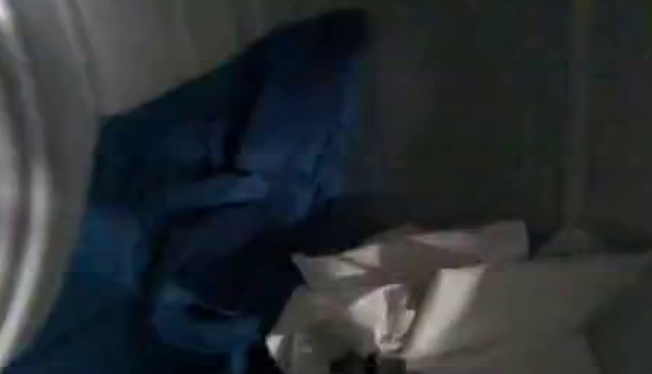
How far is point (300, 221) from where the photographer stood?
23.6 centimetres

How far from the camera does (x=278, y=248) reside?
0.762 ft

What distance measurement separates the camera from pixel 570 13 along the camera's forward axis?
198mm

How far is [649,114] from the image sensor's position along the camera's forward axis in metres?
0.197

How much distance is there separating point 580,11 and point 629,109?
0.045 m

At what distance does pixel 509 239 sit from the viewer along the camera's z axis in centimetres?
19.3

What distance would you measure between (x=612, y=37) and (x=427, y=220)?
10.9cm

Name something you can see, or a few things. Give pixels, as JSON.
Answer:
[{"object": "navy garment", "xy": [203, 237]}]

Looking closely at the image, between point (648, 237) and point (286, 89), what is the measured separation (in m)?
0.173

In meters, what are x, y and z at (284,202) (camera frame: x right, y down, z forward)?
(-0.019, 0.008, 0.233)

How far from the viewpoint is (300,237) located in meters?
0.236

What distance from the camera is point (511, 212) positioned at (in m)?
0.224

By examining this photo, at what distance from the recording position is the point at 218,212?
0.231 m

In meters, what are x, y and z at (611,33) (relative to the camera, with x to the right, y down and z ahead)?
(0.115, -0.062, 0.195)
